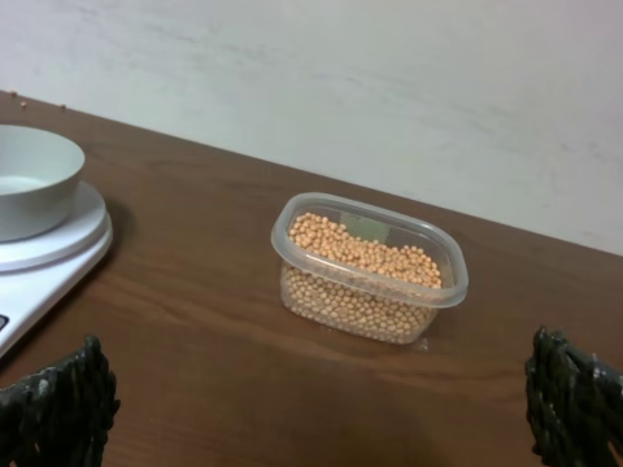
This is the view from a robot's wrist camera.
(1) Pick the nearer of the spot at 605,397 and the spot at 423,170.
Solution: the spot at 605,397
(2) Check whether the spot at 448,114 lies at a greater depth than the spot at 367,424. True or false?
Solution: true
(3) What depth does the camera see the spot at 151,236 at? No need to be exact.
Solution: 40 cm
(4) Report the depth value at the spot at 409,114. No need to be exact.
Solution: 56 cm
